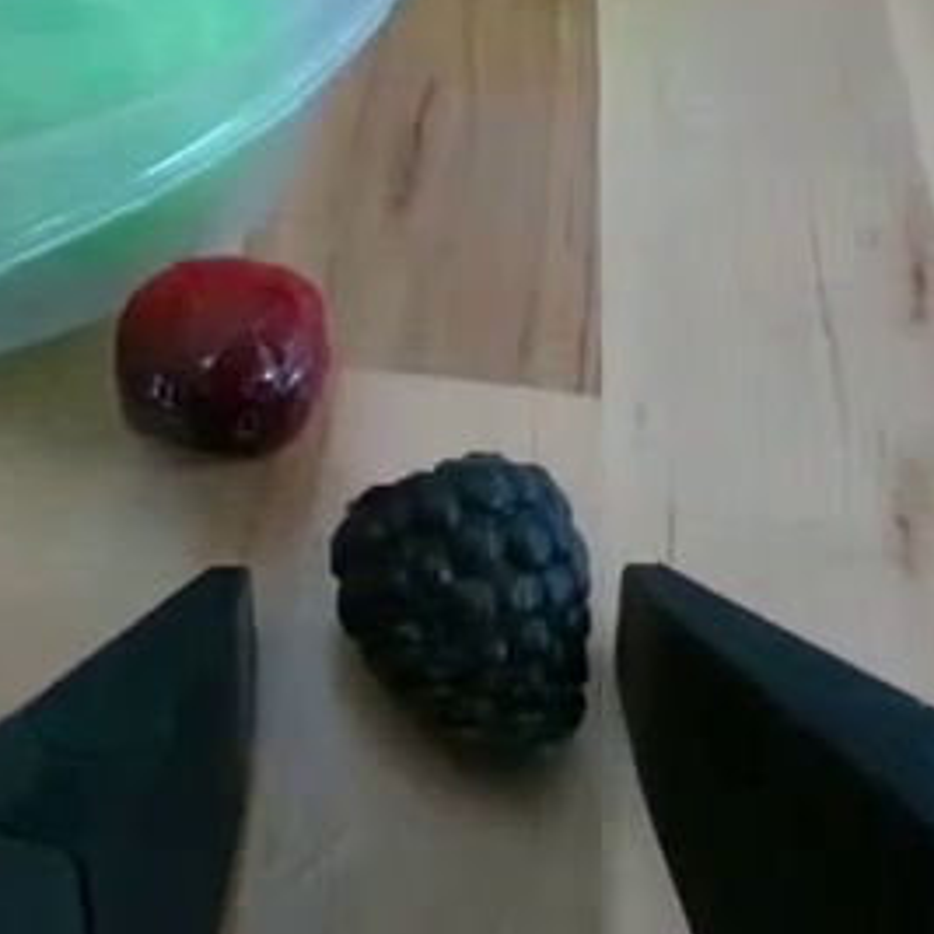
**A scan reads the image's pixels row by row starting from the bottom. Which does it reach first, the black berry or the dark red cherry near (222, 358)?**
The black berry

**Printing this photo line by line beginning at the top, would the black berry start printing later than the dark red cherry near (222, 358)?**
Yes

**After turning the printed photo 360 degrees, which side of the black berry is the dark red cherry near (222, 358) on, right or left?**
Left

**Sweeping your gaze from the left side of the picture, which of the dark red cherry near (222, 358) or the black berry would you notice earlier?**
The dark red cherry

